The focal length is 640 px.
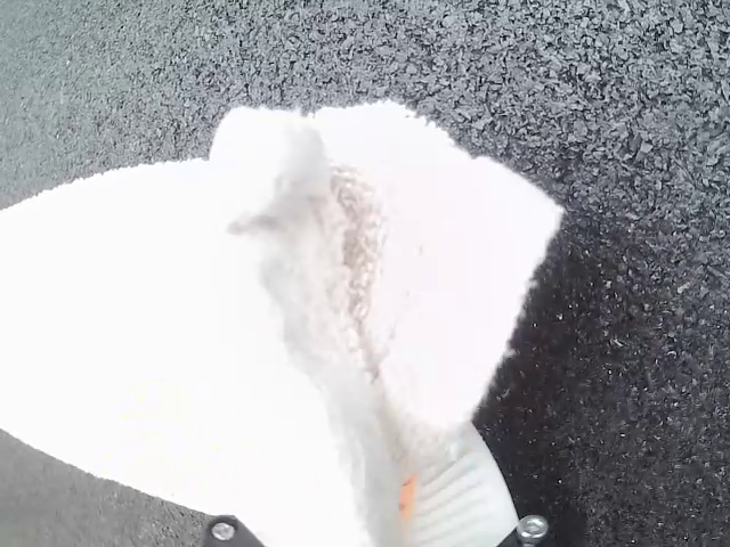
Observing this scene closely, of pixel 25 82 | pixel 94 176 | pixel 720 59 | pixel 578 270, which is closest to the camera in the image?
pixel 720 59

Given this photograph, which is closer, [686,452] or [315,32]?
[686,452]

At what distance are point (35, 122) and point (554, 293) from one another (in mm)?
198

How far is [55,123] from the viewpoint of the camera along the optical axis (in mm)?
192

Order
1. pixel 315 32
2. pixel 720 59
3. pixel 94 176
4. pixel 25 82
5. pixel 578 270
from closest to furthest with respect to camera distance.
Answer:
1. pixel 720 59
2. pixel 578 270
3. pixel 315 32
4. pixel 94 176
5. pixel 25 82

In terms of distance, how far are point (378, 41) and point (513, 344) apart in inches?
2.55

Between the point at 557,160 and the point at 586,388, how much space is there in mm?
41

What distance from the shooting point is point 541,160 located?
0.10 m

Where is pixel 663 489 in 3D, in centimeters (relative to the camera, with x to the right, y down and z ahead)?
(5.3, 3.8, 9.9)

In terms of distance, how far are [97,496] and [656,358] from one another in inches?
8.16

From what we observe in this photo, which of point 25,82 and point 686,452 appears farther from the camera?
point 25,82

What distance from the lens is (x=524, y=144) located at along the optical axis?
0.11 meters

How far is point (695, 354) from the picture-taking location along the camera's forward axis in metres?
0.09

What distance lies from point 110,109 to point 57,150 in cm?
3.8

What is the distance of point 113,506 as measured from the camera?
8.13 inches

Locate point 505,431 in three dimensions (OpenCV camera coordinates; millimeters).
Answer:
(25, 28, 115)

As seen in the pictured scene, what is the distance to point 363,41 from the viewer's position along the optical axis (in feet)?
0.40

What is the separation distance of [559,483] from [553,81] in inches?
2.93

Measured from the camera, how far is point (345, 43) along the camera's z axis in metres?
0.12

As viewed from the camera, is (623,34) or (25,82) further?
(25,82)

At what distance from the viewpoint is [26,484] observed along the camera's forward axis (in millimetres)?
263

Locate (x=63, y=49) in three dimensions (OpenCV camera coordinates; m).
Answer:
(-0.112, -0.085, 0.186)

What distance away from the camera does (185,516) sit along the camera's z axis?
0.18 metres
